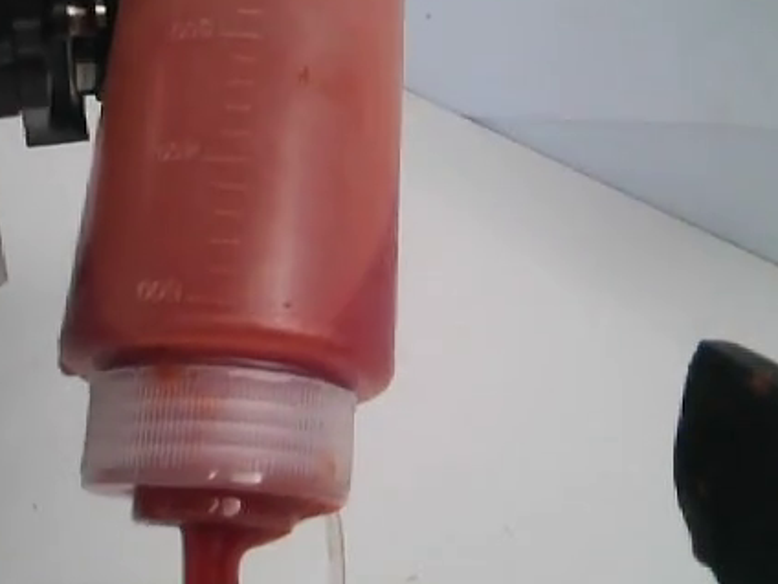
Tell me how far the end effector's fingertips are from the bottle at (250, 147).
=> About 51 millimetres.
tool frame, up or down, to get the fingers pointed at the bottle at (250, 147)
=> Up.
